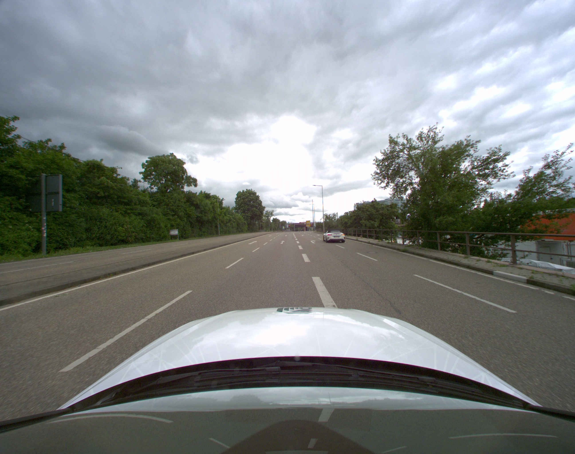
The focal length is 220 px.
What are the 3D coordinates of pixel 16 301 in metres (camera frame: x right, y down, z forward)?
(-5.99, 1.64, 4.69)

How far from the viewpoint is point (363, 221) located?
28.9 metres

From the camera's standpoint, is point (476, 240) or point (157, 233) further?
point (157, 233)

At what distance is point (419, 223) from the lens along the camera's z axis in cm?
1678

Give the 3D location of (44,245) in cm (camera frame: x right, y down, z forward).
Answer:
(-1570, 122, 1367)

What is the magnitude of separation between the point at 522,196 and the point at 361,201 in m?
20.2

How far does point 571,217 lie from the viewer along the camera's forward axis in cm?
1809

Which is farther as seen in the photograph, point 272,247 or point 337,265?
point 272,247

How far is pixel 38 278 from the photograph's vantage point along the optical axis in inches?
278

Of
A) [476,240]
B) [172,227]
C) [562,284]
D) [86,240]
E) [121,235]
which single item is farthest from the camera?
[172,227]

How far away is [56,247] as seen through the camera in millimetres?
14810

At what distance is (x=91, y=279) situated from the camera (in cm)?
648

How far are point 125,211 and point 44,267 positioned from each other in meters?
15.5

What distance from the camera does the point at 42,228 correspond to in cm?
1425

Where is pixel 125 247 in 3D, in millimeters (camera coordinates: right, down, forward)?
(-15248, 1932, 19792)

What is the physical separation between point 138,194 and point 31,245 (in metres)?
13.6

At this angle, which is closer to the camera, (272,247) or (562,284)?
(562,284)

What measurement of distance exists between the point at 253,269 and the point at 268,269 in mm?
563

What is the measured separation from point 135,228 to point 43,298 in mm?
20292

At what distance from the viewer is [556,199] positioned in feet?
30.7

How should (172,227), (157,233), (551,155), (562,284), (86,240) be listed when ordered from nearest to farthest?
(562,284), (551,155), (86,240), (157,233), (172,227)

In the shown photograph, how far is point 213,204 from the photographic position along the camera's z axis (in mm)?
44844

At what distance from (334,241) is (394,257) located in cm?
1179
